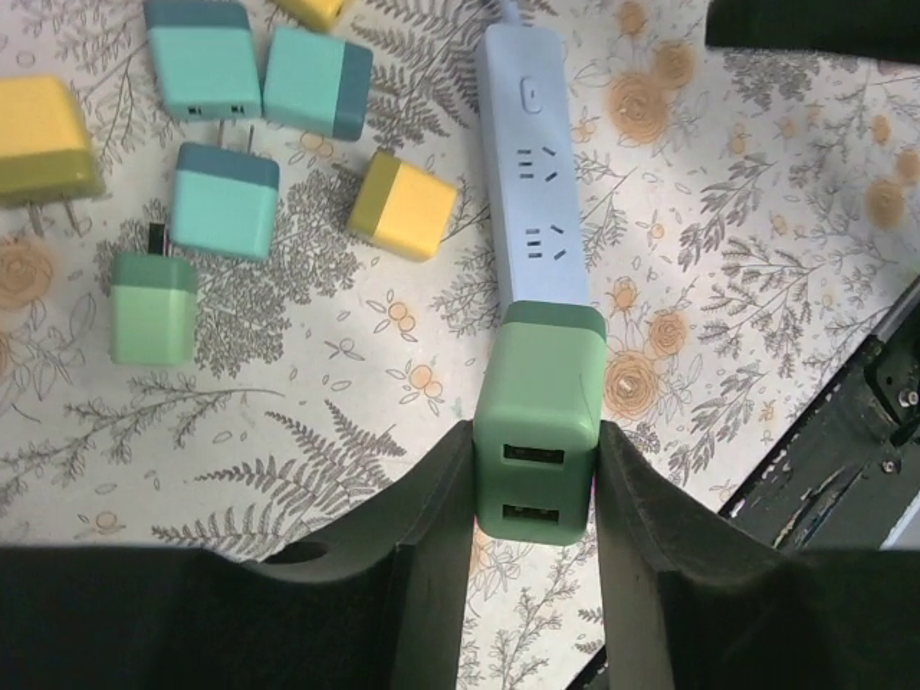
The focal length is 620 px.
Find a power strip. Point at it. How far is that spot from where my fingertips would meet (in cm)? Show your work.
Where the fingertips would meet: pixel (537, 430), depth ≈ 14.9 cm
Power strip: pixel (519, 53), depth ≈ 32.5 cm
Forward = object depth - fingertip depth = 32.5 - 14.9 = 17.6 cm
Right of the fingertips ≈ -1.2 cm
Down from the fingertips ≈ -17.6 cm
Straight-line distance = √(forward² + right² + down²) = √(17.6² + (-1.2)² + (-17.6)²) = 24.9 cm
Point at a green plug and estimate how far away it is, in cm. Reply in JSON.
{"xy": [541, 391], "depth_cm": 12.7}
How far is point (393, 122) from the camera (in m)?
0.327
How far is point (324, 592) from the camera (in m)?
0.042
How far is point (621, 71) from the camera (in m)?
0.381
